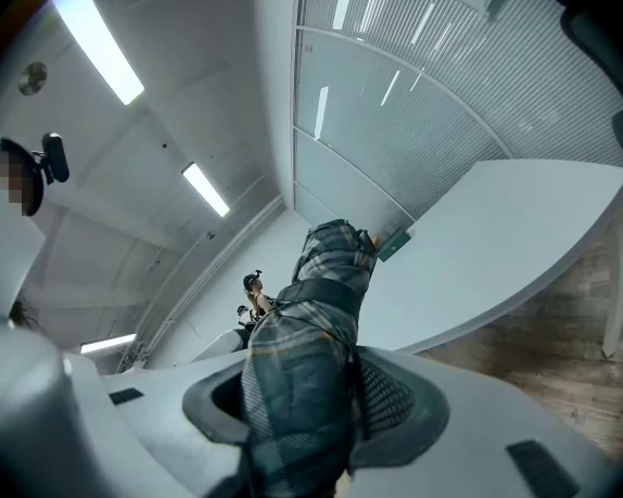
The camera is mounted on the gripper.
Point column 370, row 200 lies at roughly 179.6 cm from the camera.
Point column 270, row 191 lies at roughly 354.2 cm from the camera.
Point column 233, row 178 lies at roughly 291.9 cm from the camera.
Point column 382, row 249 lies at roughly 100.1 cm from the camera.
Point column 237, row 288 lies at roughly 326.9 cm from the camera.
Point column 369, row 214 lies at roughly 199.0 cm from the camera.
